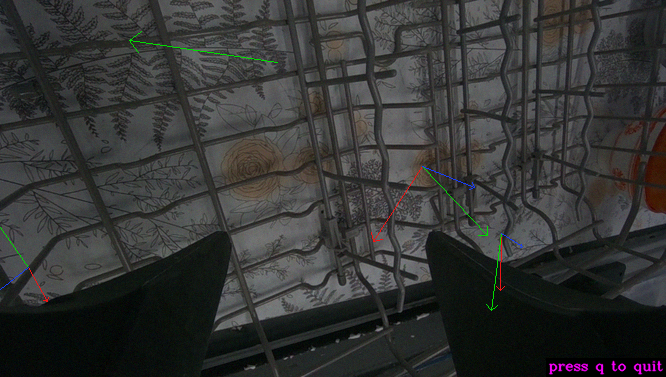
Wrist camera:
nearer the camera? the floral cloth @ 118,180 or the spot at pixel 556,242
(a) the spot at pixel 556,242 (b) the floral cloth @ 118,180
b
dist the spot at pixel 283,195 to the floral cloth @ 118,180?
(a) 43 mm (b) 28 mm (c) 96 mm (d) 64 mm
c
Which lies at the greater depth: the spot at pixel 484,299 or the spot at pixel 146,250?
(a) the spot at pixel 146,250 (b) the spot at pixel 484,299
a
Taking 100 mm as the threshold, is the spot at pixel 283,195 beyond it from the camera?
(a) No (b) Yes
b
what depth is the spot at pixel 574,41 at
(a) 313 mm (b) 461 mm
a
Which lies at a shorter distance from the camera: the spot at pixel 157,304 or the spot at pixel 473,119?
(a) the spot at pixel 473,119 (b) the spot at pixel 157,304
b
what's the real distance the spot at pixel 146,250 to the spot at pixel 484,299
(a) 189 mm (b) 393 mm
a
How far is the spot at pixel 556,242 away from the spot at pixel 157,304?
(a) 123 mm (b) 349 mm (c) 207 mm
b
